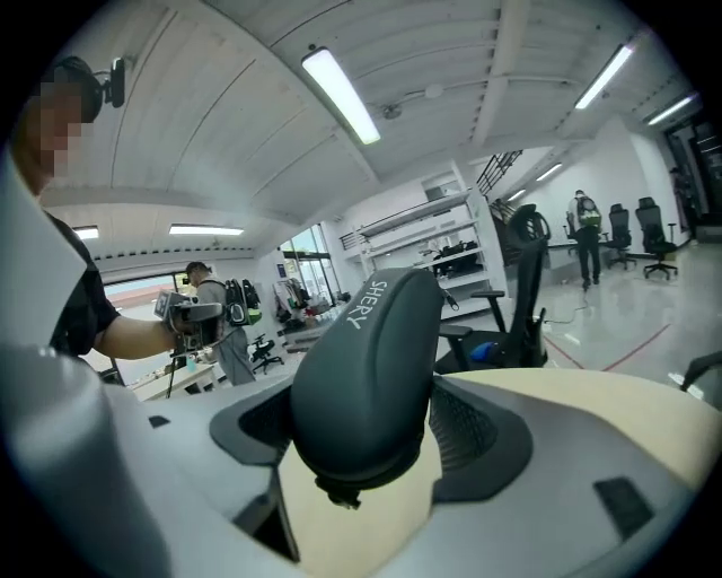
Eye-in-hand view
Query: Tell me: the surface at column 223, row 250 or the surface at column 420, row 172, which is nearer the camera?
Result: surface at column 420, row 172
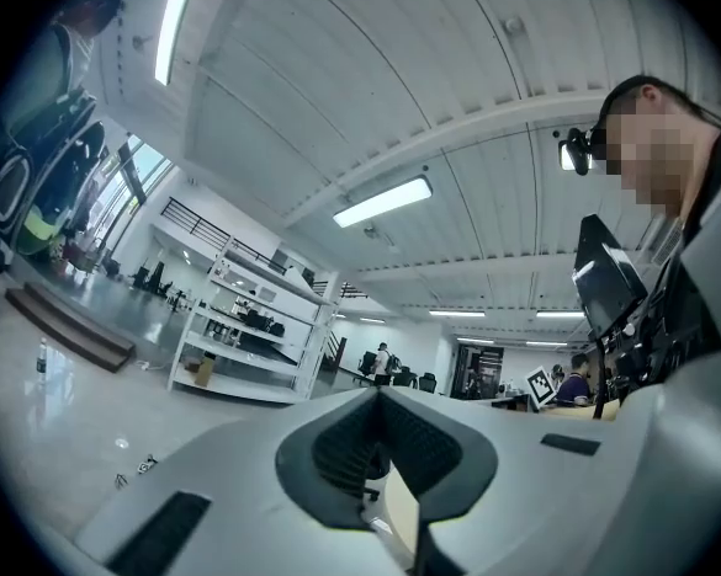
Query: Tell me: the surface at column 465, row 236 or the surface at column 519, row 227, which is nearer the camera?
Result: surface at column 519, row 227
